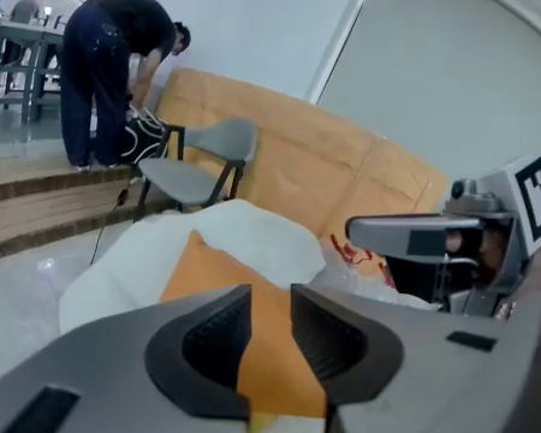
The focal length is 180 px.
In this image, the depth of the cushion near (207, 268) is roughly 41 cm.
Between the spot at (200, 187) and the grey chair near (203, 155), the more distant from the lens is the grey chair near (203, 155).
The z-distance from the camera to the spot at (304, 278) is 59 cm.
